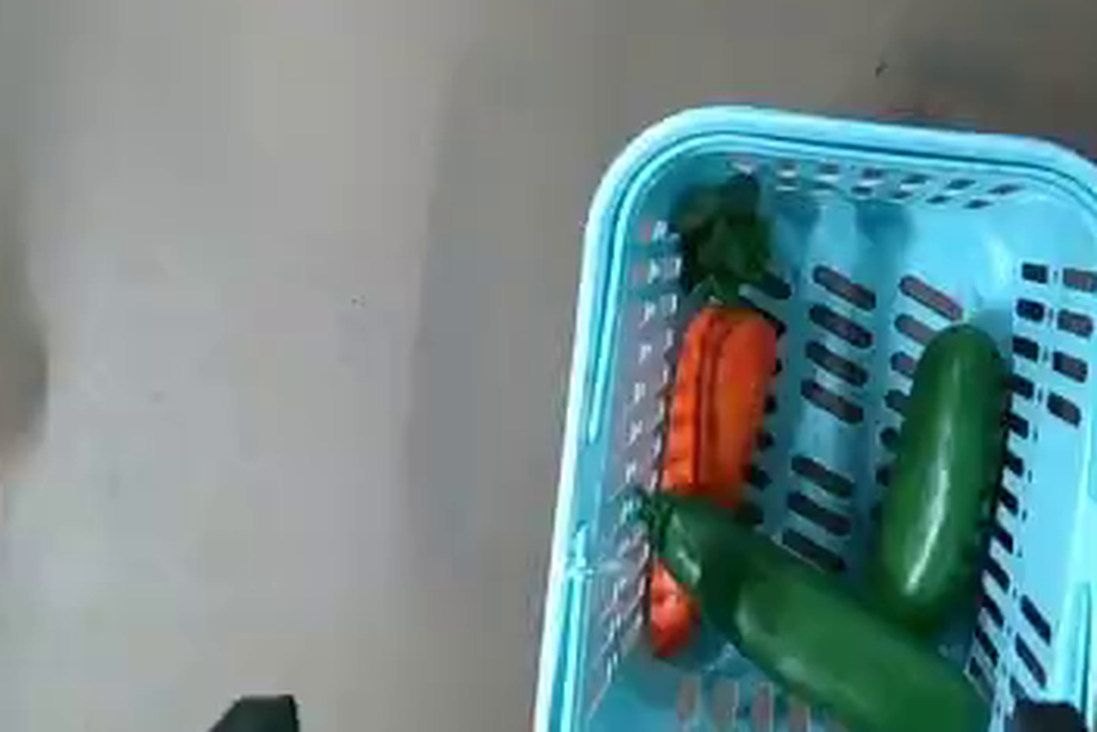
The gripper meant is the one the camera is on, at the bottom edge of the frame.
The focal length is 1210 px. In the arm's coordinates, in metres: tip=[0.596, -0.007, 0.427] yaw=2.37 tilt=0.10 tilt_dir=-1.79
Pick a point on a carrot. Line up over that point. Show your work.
Carrot: pixel (730, 344)
Going straight down, the gripper lands at: (761, 384)
Offset right in the image: about -0.012 m
Offset up in the image: about 0.019 m
Image right, in the arm's axes = (cos(yaw), sin(yaw)) = (cos(2.37), sin(2.37)) = (-0.717, 0.697)
Image up, in the arm's axes = (-sin(yaw), cos(yaw)) = (-0.697, -0.717)
Move = offset right * image right + offset up * image up = -0.012 * (-0.717, 0.697) + 0.019 * (-0.697, -0.717) = (-0.005, -0.022) m
Target = tip + move = (0.596, -0.007) + (-0.005, -0.022) = (0.591, -0.029) m
Distance to move = sqrt((-0.005)^2 + (-0.022)^2) = 0.023 m
Already lined up (within 0.02 m)? 0.023 >= 0.02, so no
